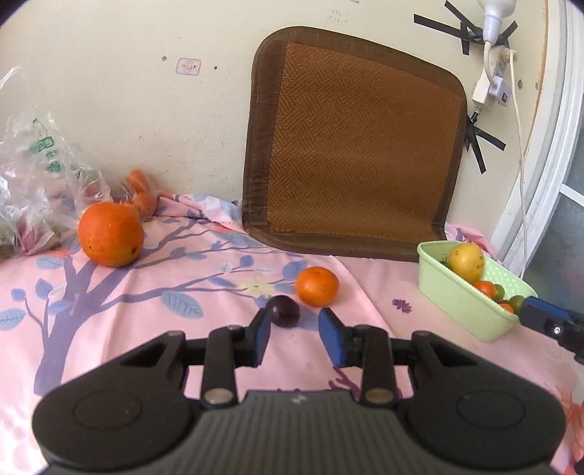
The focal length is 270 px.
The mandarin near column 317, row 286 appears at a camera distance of 25 cm.
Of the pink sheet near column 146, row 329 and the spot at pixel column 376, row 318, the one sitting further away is the spot at pixel column 376, row 318.
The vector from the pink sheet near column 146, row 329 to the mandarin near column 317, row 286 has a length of 15 cm.
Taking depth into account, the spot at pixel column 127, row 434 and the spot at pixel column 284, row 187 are 40 cm apart.
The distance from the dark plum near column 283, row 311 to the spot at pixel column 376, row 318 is 10 cm.
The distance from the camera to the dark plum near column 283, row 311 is 21 cm.
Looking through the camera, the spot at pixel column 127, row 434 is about 4 cm away.
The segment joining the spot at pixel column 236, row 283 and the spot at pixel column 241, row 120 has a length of 24 cm.
